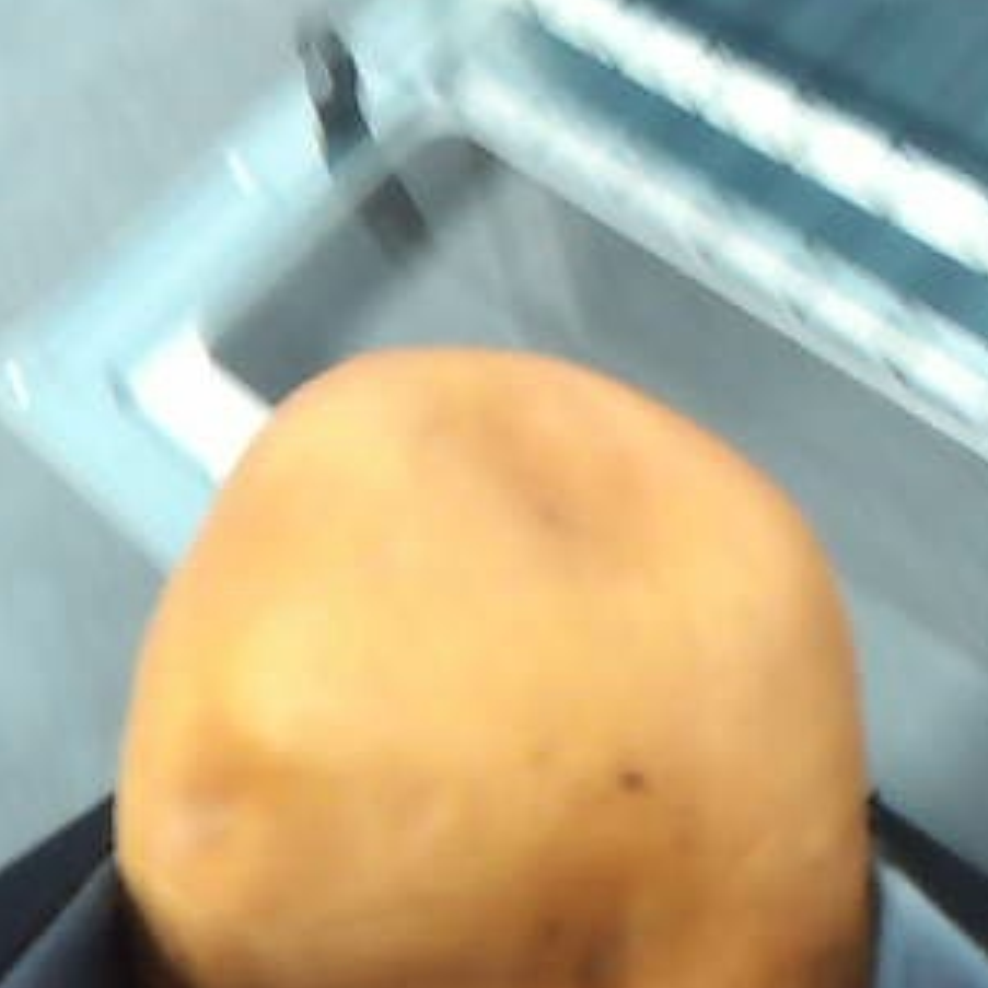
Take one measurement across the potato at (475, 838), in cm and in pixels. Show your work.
True size ≈ 5.4 cm
Edges: (119, 842), (864, 835)
Size in the image = √((864 − 119)² + (842 − 835)²) = 745 px
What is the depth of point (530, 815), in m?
0.09
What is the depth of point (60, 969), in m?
0.10
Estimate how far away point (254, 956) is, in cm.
9.6
